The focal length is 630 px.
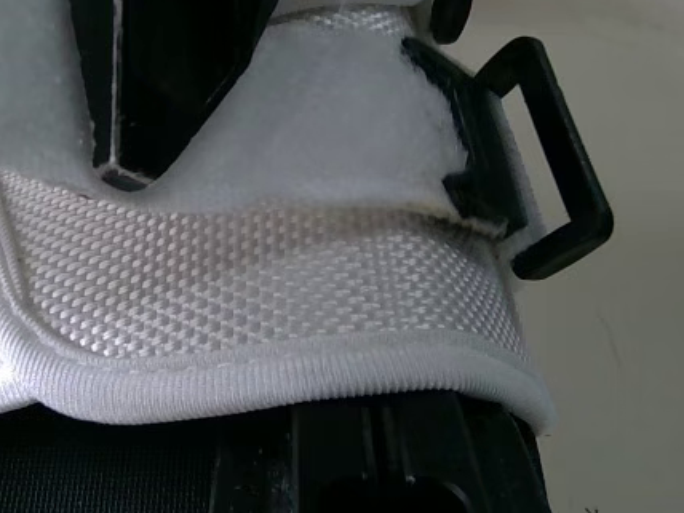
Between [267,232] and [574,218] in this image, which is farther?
[574,218]

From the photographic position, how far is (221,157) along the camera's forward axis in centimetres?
6.5

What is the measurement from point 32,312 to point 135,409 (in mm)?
18

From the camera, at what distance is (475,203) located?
79mm

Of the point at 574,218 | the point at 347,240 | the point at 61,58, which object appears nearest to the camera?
the point at 61,58

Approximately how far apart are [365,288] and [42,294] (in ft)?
0.122

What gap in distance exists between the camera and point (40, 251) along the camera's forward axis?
7.3 centimetres

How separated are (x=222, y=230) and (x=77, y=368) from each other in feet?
0.072

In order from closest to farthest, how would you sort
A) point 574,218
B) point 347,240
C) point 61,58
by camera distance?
point 61,58, point 347,240, point 574,218

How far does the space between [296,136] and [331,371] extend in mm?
25

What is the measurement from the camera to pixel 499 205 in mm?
84

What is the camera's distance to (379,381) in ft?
0.210

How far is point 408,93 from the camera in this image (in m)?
0.078

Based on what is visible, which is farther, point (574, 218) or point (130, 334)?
point (574, 218)

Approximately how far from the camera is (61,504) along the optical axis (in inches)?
3.45

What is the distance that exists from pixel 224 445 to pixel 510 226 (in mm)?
48

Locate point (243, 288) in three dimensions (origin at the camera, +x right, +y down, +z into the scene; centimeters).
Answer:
(-1.1, 0.3, 7.0)

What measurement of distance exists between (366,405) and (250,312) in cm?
1.6

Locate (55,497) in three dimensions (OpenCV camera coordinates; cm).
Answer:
(-4.2, 3.5, 8.8)

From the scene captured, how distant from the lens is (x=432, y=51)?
8.6 cm

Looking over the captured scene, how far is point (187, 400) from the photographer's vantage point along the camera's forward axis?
66 millimetres

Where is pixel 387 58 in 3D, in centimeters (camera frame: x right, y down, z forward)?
(0.5, -2.4, 7.7)
